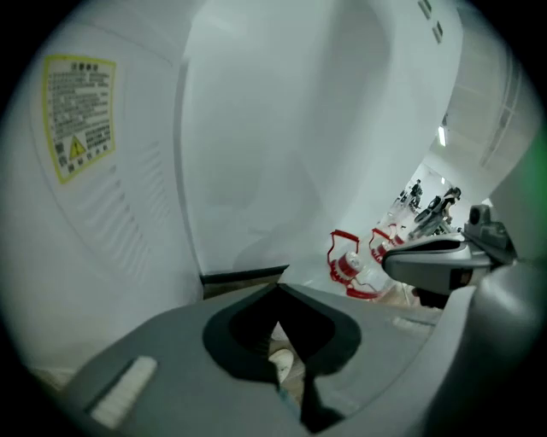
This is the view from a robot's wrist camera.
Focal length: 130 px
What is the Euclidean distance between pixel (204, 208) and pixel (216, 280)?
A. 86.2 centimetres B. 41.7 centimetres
B. 41.7 centimetres
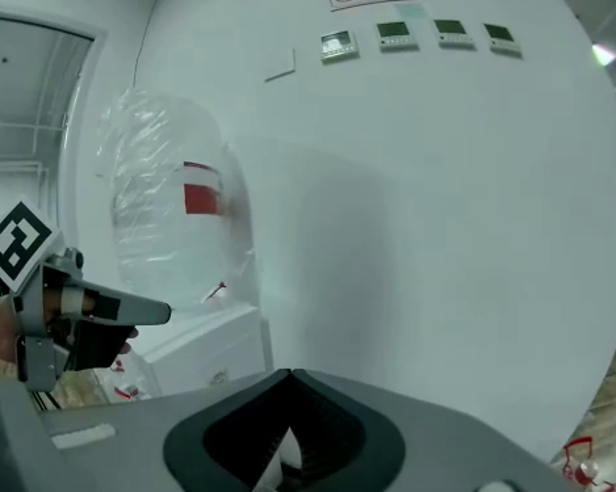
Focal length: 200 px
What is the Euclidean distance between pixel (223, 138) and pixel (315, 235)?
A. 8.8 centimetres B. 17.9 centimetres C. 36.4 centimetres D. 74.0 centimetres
C. 36.4 centimetres
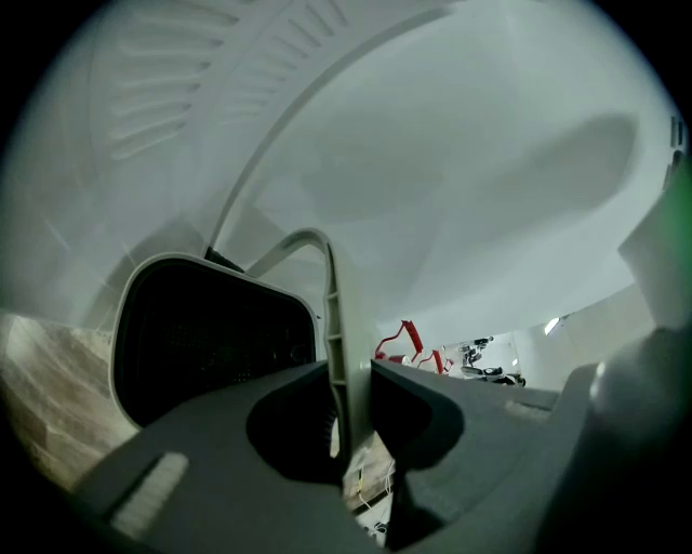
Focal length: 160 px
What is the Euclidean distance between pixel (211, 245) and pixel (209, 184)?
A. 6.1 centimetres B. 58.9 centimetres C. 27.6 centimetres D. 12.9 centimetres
C. 27.6 centimetres
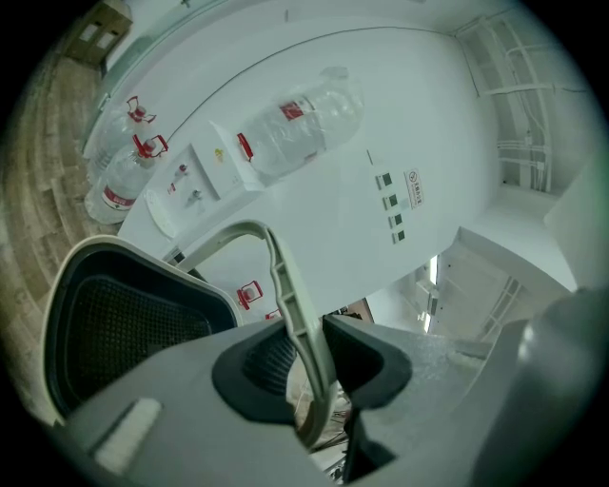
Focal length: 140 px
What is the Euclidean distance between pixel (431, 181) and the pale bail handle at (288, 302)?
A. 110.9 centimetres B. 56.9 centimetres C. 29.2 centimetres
A. 110.9 centimetres
